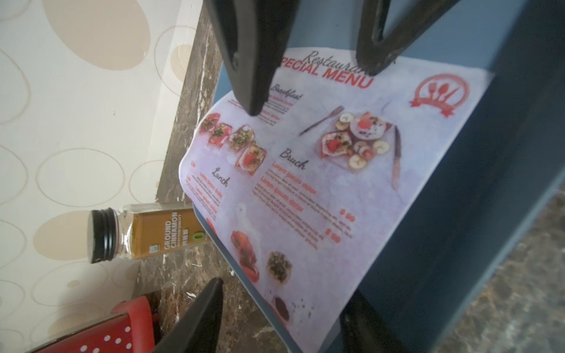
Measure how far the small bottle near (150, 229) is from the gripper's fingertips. The fingertips are 14.8 cm from the small bottle near (150, 229).
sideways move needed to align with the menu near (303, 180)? Estimate: 1.1 cm right.
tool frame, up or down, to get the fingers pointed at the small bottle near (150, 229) For pointing at the small bottle near (150, 229), the required vertical shift in the gripper's own frame is down.
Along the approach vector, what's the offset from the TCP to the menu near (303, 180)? Close to 2.2 cm.
